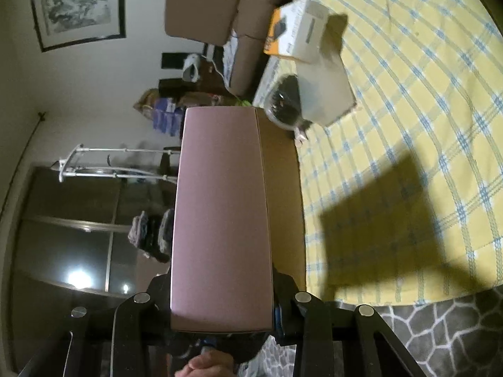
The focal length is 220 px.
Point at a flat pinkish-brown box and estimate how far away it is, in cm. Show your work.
Location: (223, 212)
Opposite edges: (174, 219), (268, 219)
Size in pixels = 268 - 174 = 94 px
Actual size ≈ 4.1 cm
Distance from the camera = focal length * actual size / size in pixels = 220 * 4.1 / 94 = 9.6 cm
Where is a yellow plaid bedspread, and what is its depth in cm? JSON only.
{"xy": [403, 149], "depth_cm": 15.4}
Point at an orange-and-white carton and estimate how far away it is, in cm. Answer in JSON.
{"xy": [297, 32], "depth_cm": 22.0}
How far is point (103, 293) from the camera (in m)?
1.532
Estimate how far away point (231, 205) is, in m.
0.097
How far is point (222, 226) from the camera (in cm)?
9.3
